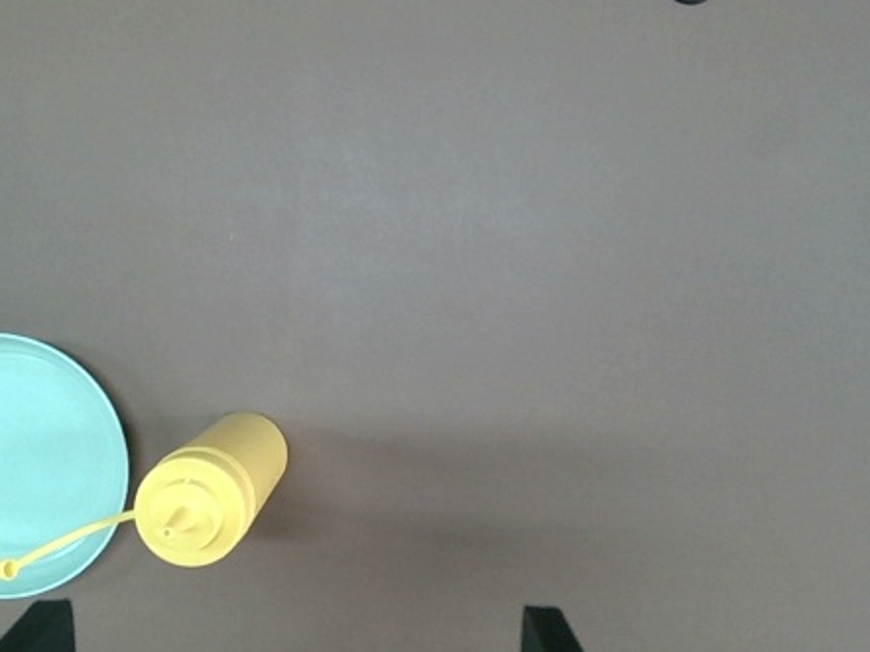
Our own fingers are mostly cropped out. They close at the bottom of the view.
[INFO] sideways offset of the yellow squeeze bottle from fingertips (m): left 0.069
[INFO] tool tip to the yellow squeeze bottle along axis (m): 0.236
